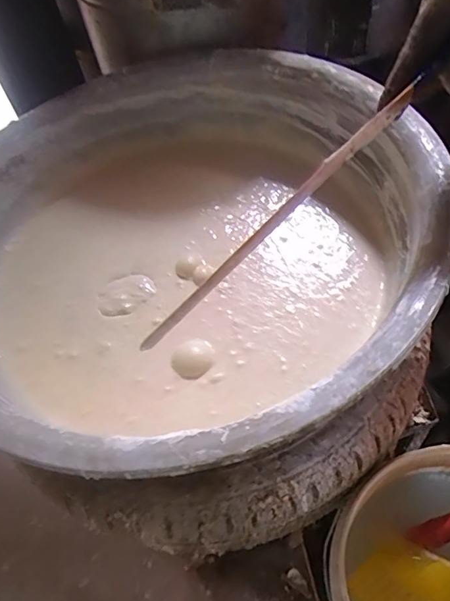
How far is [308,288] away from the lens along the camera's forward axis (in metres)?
0.536

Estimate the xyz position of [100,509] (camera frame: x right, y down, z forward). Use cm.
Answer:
(-12.8, 21.6, 47.0)

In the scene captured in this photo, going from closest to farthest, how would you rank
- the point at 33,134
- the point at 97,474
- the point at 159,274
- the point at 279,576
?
1. the point at 97,474
2. the point at 159,274
3. the point at 33,134
4. the point at 279,576

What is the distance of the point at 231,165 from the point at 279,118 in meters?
0.102

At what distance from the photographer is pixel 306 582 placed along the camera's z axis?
0.928 m

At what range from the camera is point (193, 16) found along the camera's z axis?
0.690m

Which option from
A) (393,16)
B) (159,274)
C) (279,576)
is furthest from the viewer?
(393,16)

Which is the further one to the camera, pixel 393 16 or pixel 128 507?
pixel 393 16

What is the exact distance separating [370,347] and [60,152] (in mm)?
537

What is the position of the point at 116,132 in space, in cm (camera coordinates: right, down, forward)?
(-16.1, -24.9, 71.6)

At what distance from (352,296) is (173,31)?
19.15 inches

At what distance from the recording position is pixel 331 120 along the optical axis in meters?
0.583

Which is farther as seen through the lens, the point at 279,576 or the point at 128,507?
the point at 279,576

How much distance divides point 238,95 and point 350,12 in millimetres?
571

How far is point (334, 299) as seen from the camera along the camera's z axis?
1.697 feet

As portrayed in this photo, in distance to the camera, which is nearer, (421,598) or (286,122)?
(421,598)

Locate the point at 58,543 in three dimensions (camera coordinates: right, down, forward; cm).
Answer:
(-37.2, 54.4, 101.6)

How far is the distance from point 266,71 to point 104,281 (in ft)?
1.143

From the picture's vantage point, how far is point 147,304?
550mm

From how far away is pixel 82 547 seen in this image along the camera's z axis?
1.022 metres

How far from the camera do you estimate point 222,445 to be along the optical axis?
1.089ft

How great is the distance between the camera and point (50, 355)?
1.715 ft

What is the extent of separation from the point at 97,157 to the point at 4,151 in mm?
131
